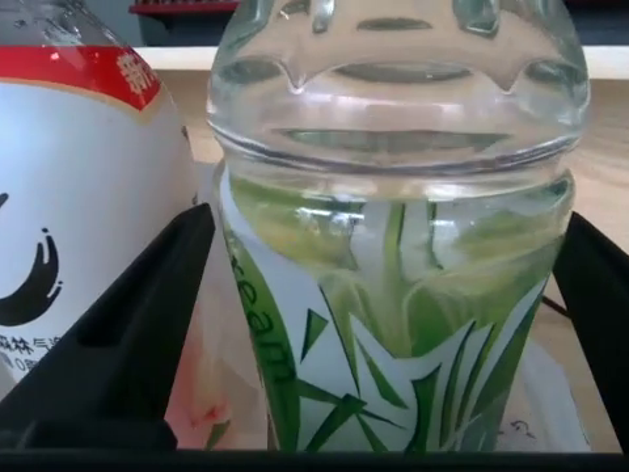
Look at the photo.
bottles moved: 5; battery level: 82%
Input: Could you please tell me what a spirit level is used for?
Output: A spirit level is used to check whether a surface is perfectly horizontal or vertical.
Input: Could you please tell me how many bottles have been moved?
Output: 5 bottles
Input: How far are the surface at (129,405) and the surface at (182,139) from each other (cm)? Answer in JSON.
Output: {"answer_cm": 7.4}
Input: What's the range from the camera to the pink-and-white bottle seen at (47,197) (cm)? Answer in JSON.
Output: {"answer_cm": 9.8}
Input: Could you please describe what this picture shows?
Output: A clear plastic bottle with a green and white label sits between two dark gripper fingers, with another bottle that has a white and red label to its left on a light surface.
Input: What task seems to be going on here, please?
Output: Grasping a bottle
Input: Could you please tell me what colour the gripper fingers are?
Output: Black
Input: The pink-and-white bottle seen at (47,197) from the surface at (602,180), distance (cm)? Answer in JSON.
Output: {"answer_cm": 41.4}
